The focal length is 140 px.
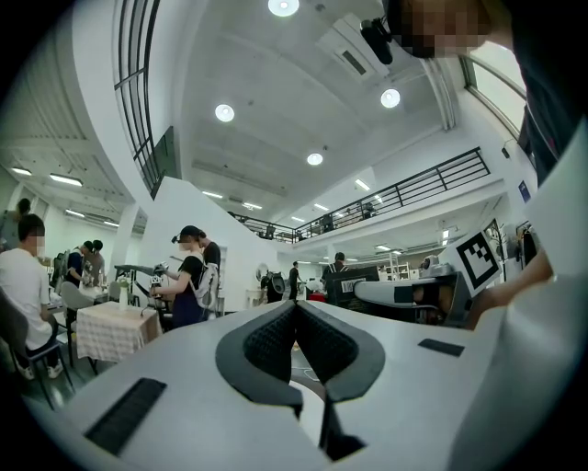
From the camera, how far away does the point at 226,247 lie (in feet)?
12.835

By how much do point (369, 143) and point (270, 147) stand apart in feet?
13.221

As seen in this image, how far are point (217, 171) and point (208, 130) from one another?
2.335 meters

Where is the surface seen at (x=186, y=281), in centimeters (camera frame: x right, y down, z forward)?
(-93.6, 41.6, 98.8)

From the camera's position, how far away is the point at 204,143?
458.1cm

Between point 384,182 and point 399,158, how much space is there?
1.285 meters

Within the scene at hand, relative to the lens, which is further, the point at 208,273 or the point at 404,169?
the point at 404,169

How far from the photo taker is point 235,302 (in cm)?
358.6

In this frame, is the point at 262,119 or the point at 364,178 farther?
the point at 364,178

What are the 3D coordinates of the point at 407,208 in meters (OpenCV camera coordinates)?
(3.349, -0.759, 3.430)

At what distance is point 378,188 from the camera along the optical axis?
5.985 meters

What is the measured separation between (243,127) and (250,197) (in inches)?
173.90

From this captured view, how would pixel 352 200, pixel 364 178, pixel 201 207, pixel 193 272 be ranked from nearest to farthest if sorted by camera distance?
1. pixel 193 272
2. pixel 201 207
3. pixel 364 178
4. pixel 352 200

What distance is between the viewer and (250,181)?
700.2 cm

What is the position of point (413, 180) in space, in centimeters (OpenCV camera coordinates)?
(417.0, -186.0, 380.4)

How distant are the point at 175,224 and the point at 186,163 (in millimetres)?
3499

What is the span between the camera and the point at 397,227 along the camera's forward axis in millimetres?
3851

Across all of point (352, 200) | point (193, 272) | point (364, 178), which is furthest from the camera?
point (352, 200)

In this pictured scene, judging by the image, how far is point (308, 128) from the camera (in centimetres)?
432.8

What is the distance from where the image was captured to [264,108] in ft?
11.775

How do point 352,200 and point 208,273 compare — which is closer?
point 208,273

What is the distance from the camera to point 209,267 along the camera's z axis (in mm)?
1235

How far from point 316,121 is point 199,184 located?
6.894 m
